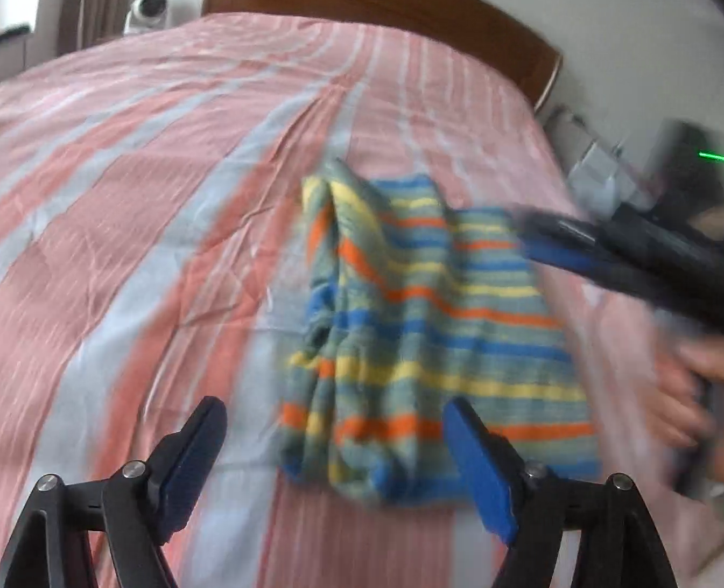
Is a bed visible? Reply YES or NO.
YES

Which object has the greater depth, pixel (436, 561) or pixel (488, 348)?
pixel (488, 348)

